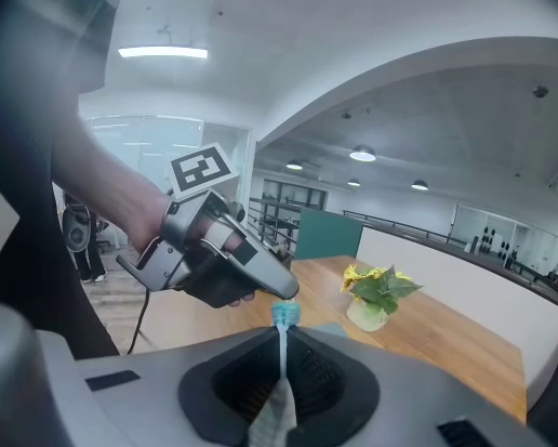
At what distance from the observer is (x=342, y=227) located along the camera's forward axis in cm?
107.0

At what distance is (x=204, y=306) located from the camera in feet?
1.27

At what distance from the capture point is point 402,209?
180.05 inches

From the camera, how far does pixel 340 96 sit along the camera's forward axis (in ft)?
4.64

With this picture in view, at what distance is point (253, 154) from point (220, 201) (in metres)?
3.38

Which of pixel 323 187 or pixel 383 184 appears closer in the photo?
pixel 383 184

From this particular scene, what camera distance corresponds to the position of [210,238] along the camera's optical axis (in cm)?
15.2

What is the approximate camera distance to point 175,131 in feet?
8.18

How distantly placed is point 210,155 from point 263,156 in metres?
5.31

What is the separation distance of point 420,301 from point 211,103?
12.113ft

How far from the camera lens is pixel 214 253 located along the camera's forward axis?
0.510 feet

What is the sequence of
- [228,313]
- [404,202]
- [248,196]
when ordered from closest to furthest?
[228,313], [248,196], [404,202]

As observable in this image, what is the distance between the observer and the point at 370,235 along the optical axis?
0.85 metres

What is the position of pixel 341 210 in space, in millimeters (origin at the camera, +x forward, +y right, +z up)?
(5703, 2234, 499)

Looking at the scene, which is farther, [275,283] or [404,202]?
[404,202]

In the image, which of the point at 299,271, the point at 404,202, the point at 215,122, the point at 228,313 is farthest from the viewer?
the point at 404,202

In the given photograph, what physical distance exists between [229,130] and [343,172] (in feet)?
12.72

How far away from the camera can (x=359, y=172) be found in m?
5.13

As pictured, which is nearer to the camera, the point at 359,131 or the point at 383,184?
the point at 359,131

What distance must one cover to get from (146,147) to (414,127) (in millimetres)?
5094

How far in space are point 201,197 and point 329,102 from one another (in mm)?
2017

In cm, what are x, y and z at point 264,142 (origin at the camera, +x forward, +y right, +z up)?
(313.6, -29.3, 161.1)

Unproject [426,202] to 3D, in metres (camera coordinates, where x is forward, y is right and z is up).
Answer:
(3.963, 4.458, 0.765)
